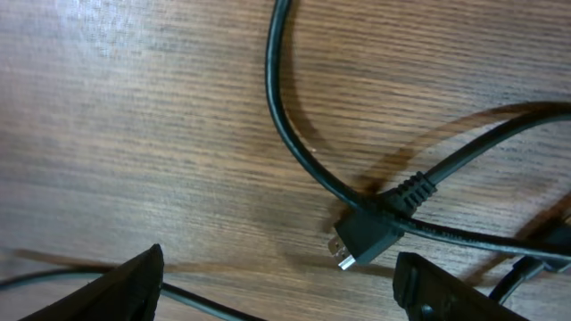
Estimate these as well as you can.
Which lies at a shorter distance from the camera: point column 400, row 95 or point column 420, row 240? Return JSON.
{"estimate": "point column 400, row 95"}
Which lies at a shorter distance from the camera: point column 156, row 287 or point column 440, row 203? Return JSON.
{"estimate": "point column 156, row 287"}
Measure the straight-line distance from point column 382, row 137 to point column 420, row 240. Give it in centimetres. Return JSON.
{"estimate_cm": 5.4}
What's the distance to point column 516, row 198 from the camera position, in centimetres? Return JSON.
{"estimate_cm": 12.1}
